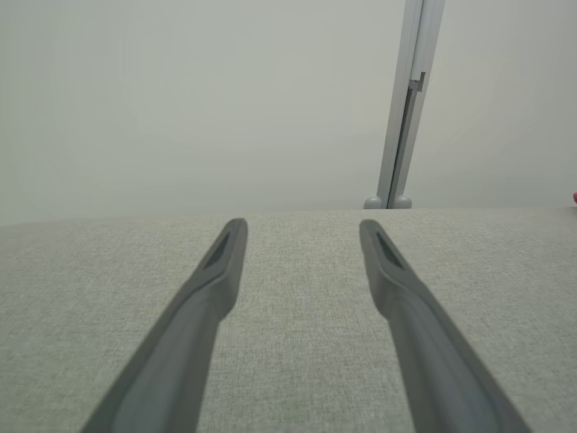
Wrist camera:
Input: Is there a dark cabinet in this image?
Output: no
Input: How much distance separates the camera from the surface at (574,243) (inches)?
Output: 10.9 in
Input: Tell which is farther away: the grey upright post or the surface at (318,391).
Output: the grey upright post
